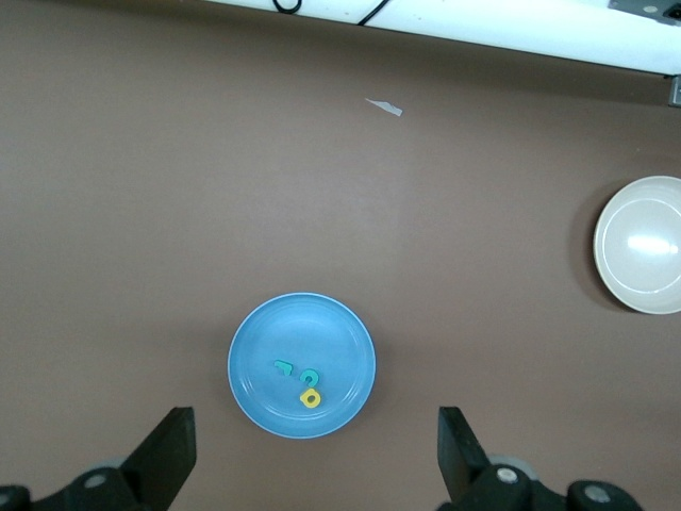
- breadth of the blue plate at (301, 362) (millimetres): 198
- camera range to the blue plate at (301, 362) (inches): 22.5
